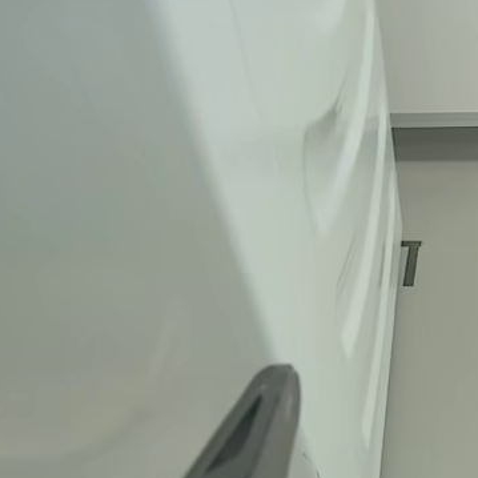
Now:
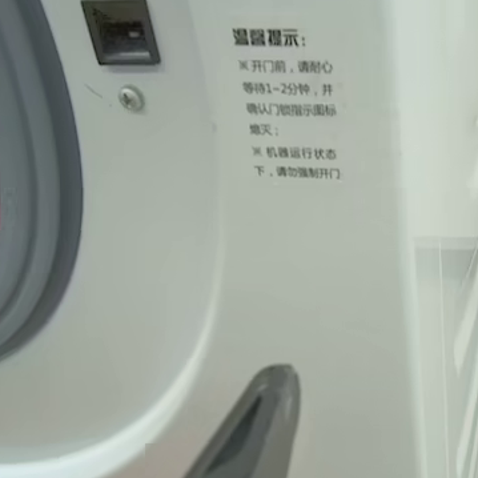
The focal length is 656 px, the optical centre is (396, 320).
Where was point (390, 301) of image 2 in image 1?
[173, 117]
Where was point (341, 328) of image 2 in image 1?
[125, 161]
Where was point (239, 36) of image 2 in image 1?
out of view
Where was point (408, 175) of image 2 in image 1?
out of view
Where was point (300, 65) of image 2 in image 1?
out of view
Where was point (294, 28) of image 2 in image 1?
out of view
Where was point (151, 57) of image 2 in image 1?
out of view
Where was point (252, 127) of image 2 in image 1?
out of view
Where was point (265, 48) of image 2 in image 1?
out of view
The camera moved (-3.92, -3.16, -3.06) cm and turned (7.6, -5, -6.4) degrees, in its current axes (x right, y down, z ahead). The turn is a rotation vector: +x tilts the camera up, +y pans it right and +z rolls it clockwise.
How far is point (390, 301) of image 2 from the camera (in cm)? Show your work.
In image 1: (173, 117)
Lens distortion: small
Corrected for the turn = (173, 117) rotated by (-7.6, 5, 6.4) degrees = (259, 194)
Disparity in x = 259 - 390 = -131 px
Pixels from centre = 259 - 396 = -137 px
Depth = (focal length · move right - pixels from centre · move ahead) / disparity = (656 · (-3.92) - (-137) · (-3.06)) / (-131) = (-2571.52 - 419.22) / (-131) = -2990.74 / (-131) = 22.8 cm
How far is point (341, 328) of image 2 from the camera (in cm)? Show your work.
In image 1: (125, 161)
Lens distortion: small
Corrected for the turn = (125, 161) rotated by (-7.6, 5, 6.4) degrees = (209, 230)
Disparity in x = 209 - 341 = -132 px
Pixels from centre = 209 - 396 = -187 px
Depth = (focal length · move right - pixels from centre · move ahead) / disparity = (656 · (-3.92) - (-187) · (-3.06)) / (-132) = (-2571.52 - 572.22) / (-132) = -3143.74 / (-132) = 23.8 cm
